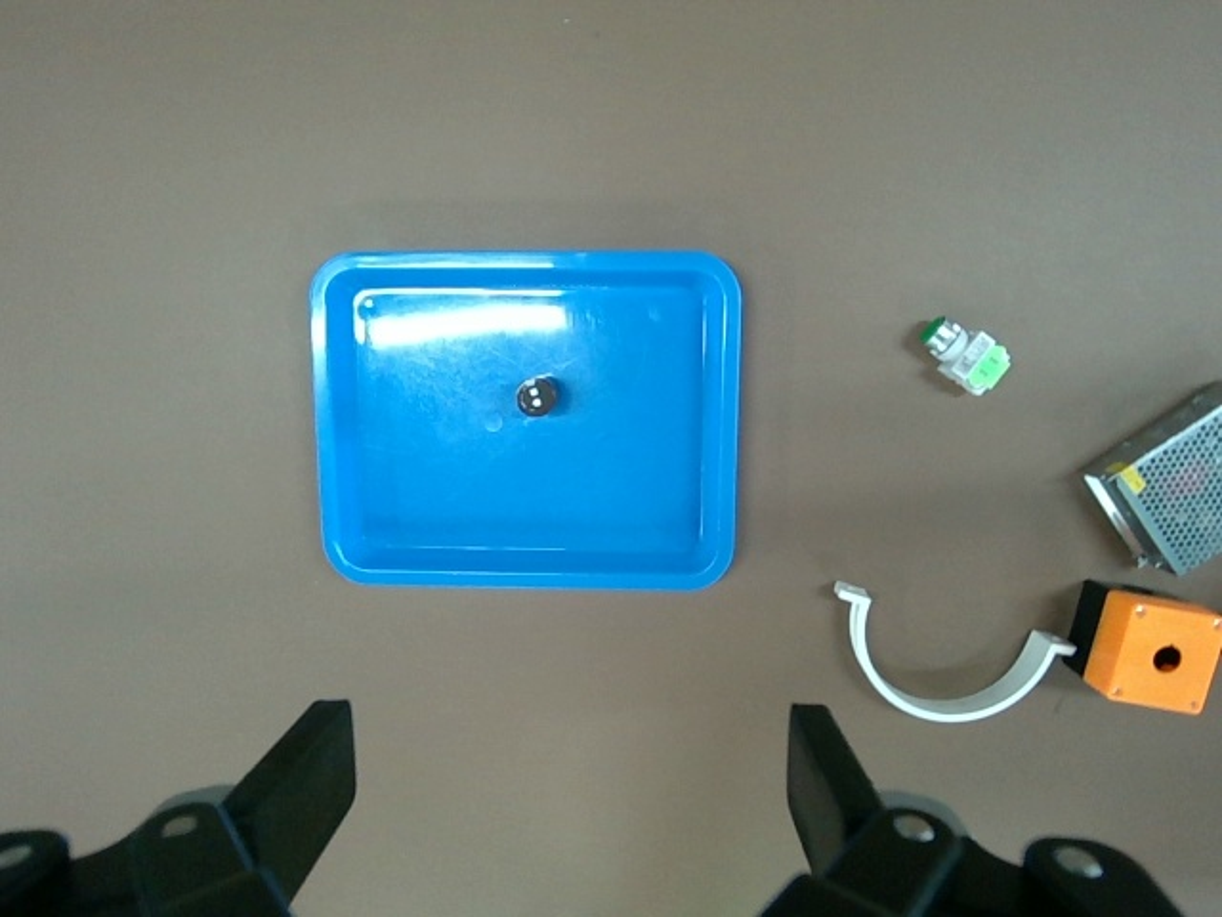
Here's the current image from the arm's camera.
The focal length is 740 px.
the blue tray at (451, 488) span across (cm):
33.0
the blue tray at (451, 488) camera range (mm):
617
